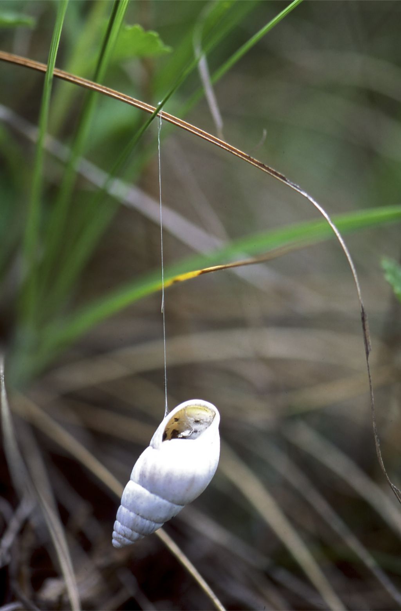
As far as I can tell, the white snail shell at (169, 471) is 0.09 m from the camera.
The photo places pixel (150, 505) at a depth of 0.09 m.
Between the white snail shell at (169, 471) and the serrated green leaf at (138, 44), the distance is 0.07 m.
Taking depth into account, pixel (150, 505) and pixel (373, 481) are 0.07 m apart.
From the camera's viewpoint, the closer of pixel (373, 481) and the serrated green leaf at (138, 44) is the serrated green leaf at (138, 44).
